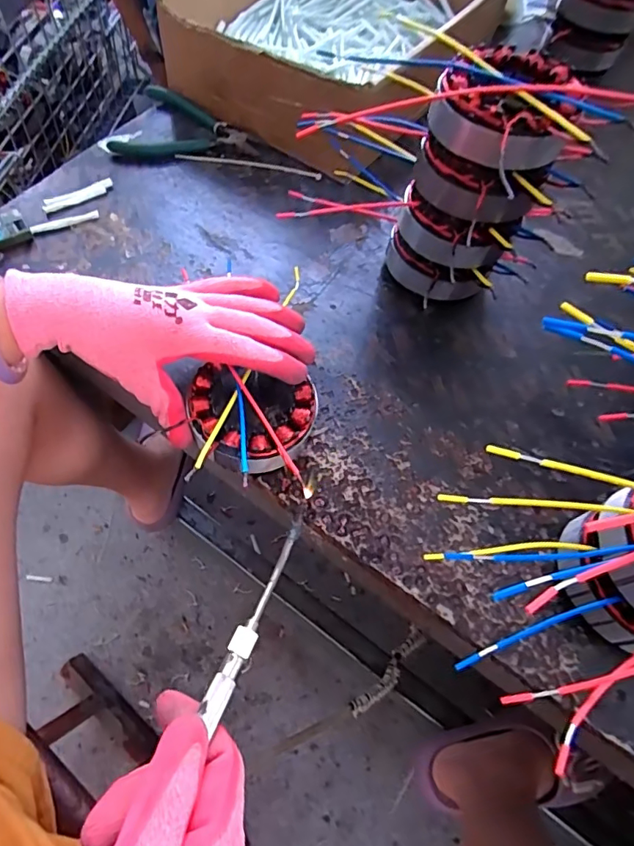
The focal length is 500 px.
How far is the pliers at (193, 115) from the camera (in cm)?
51.5
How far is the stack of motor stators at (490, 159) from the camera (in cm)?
36.3
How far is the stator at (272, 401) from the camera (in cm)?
33.9
